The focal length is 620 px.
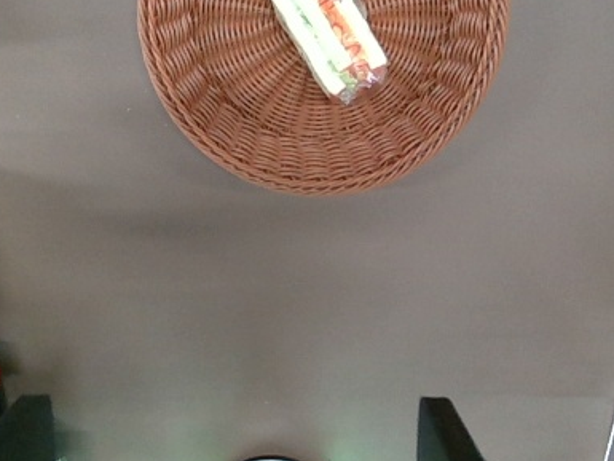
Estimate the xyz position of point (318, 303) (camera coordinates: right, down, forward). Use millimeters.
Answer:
(11, 77, 654)

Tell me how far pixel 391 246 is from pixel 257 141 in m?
0.18

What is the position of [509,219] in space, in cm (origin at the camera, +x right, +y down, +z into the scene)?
(20.1, -1.1, 62.1)

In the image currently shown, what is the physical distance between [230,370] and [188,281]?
119 millimetres

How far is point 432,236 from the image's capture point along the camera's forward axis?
0.63 m

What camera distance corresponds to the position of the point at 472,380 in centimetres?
70.1

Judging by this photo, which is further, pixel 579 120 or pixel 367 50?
pixel 579 120

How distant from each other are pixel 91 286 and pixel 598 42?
541mm

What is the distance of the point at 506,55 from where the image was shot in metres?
0.55

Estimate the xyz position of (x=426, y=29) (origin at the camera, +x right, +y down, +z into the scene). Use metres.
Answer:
(0.103, -0.173, 0.529)

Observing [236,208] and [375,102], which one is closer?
[375,102]

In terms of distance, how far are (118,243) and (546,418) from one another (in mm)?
518

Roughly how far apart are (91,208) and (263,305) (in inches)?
7.93

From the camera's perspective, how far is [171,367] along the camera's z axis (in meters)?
0.68

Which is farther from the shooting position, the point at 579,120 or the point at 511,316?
the point at 511,316

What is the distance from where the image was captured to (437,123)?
1.729ft

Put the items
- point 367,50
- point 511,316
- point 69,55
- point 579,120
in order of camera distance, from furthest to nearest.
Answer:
point 511,316, point 579,120, point 69,55, point 367,50

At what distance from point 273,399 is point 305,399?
36 mm

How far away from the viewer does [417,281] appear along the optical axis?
0.65 meters

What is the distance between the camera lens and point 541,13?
53.9 centimetres

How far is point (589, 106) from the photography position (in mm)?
575

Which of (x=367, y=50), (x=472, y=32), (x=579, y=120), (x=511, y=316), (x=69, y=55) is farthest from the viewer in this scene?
(x=511, y=316)

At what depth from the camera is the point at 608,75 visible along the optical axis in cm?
56.4
